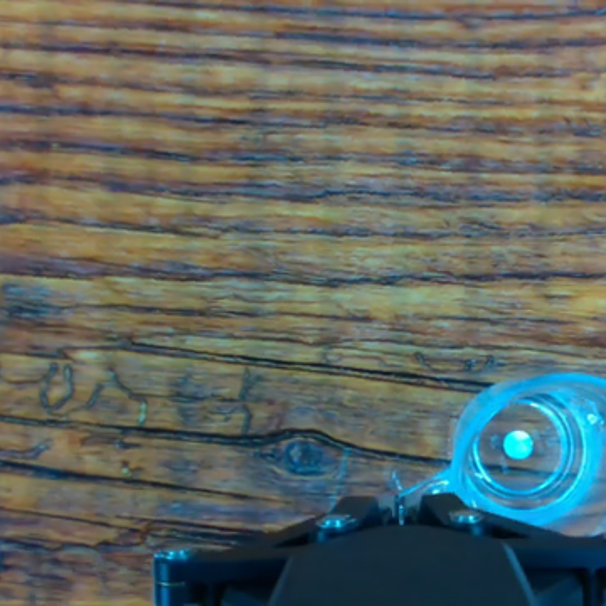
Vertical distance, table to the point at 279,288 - 0 cm.
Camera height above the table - 42 cm.
